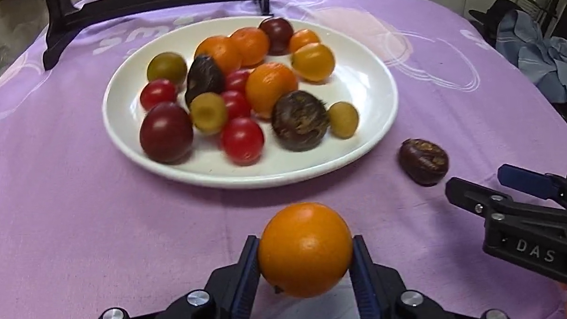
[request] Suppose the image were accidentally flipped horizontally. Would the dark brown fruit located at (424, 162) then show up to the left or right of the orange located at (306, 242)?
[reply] left
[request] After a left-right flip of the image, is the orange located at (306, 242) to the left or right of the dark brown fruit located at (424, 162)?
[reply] right
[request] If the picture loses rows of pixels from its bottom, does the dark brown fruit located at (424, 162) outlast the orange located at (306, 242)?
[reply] yes
